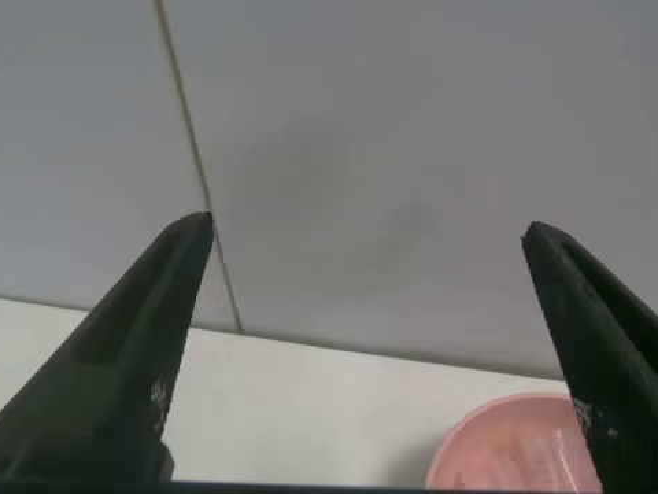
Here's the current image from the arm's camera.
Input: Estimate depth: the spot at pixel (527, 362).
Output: approx. 0.33 m
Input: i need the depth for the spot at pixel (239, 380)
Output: approx. 0.33 m
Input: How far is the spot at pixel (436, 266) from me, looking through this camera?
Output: approx. 0.28 m
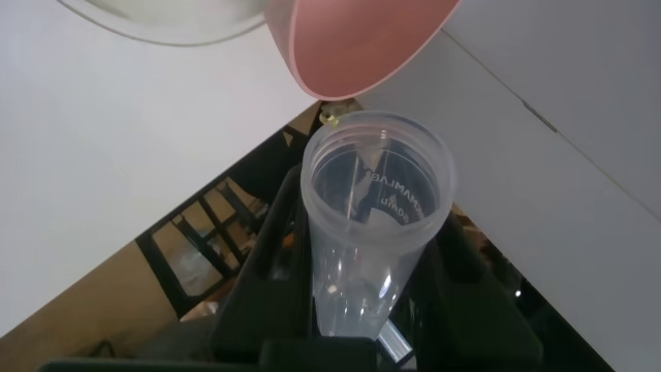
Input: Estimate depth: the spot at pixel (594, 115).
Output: approx. 0.29 m
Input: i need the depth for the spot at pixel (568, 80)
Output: approx. 0.29 m
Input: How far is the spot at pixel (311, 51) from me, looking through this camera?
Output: approx. 0.22 m
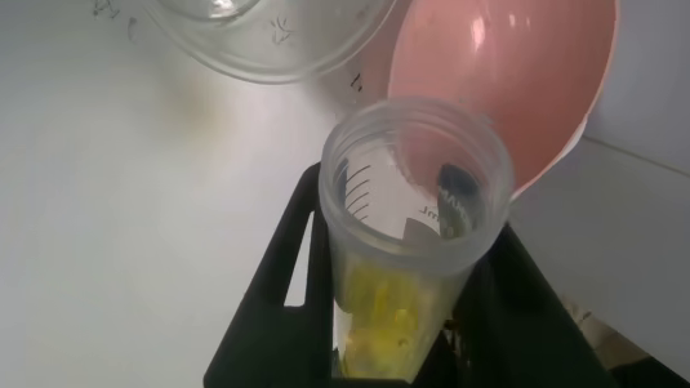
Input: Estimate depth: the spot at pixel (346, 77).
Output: approx. 0.25 m
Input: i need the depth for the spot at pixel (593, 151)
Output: approx. 0.40 m
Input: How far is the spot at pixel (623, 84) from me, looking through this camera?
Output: approx. 0.33 m
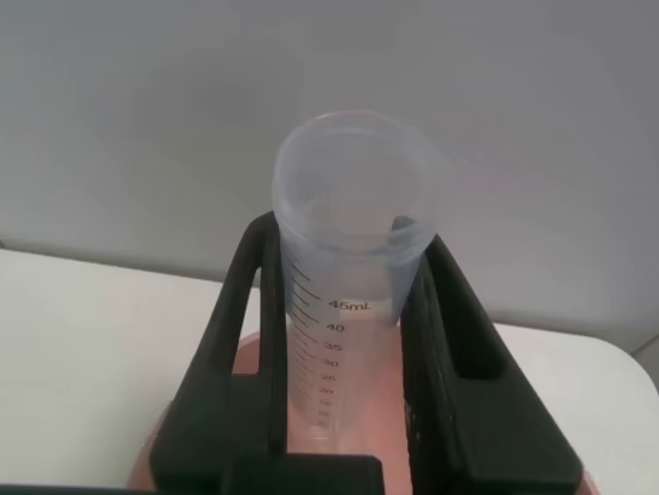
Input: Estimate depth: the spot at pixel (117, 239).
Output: approx. 0.25 m
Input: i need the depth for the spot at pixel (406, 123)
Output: approx. 0.19 m
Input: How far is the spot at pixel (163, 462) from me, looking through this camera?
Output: approx. 0.06 m
